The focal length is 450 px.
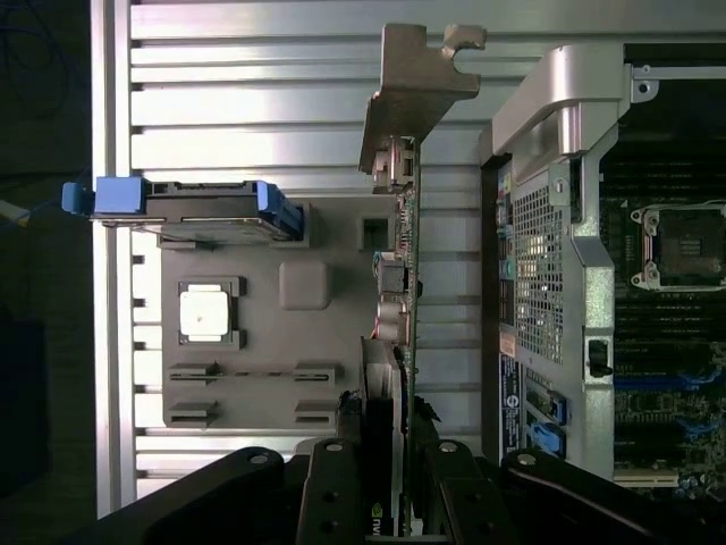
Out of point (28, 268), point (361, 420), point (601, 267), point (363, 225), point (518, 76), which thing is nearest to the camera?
point (361, 420)

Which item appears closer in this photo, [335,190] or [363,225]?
[363,225]

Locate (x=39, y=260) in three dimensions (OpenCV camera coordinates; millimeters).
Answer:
(-963, -51, 1317)

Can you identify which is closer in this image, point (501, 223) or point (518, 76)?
point (501, 223)

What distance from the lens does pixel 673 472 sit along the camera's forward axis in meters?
0.381

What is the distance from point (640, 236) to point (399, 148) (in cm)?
33.7

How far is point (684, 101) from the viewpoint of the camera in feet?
0.903

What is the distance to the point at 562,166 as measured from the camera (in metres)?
0.252

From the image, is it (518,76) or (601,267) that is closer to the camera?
(601,267)

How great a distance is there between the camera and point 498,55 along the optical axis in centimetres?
40.4

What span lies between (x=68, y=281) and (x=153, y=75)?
1143 millimetres

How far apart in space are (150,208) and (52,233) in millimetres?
1332

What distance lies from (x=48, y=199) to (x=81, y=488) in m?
0.864

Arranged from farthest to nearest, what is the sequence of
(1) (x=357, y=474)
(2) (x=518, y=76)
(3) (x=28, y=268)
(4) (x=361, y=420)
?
(3) (x=28, y=268) → (2) (x=518, y=76) → (4) (x=361, y=420) → (1) (x=357, y=474)

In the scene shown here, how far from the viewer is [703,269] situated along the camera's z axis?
0.382 m

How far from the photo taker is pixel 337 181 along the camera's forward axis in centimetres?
40.9

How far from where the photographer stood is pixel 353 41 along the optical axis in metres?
0.407

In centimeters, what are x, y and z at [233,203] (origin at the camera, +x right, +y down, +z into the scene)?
(-7.3, -4.2, 25.3)

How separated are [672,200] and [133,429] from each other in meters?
0.526

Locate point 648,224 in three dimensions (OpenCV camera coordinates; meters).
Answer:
(0.246, -0.046, 0.381)

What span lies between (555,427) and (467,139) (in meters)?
0.257

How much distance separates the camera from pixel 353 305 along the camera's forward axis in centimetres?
40.3

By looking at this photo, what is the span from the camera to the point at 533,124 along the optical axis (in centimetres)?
27.7
